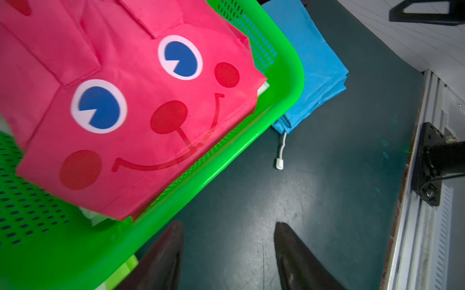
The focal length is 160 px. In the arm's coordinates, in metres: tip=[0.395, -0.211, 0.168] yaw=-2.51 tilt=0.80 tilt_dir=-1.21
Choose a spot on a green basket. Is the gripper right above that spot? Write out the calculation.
Green basket: pixel (57, 253)
Where the gripper would land: (203, 210)
Offset right in the image ≈ -0.129 m
Offset up in the image ≈ -0.024 m
Image right, in the arm's axes = (cos(yaw), sin(yaw)) = (cos(-2.51), sin(-2.51)) = (-0.807, -0.590)
Image up, in the arm's axes = (-sin(yaw), cos(yaw)) = (0.590, -0.807)
Move = offset right · image right + offset up · image up = -0.129 · (-0.807, -0.590) + (-0.024) · (0.590, -0.807) = (0.090, 0.095) m
Target = tip + move = (0.395, -0.211) + (0.090, 0.095) = (0.485, -0.116) m
Length of the move = √(0.090² + 0.095²) = 0.131 m
Lined up (within 0.02 m)? 0.131 ≥ 0.02, so no
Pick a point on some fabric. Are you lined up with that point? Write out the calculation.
Fabric: pixel (126, 89)
Where the gripper would land: (203, 210)
Offset right in the image ≈ -0.088 m
Offset up in the image ≈ 0.112 m
Image right, in the arm's axes = (cos(yaw), sin(yaw)) = (cos(-2.51), sin(-2.51)) = (-0.807, -0.590)
Image up, in the arm's axes = (-sin(yaw), cos(yaw)) = (0.590, -0.807)
Move = offset right · image right + offset up · image up = -0.088 · (-0.807, -0.590) + 0.112 · (0.590, -0.807) = (0.137, -0.038) m
Target = tip + move = (0.395, -0.211) + (0.137, -0.038) = (0.532, -0.249) m
Length of the move = √(0.137² + (-0.038)²) = 0.142 m
Lined up (within 0.02 m)? 0.142 ≥ 0.02, so no
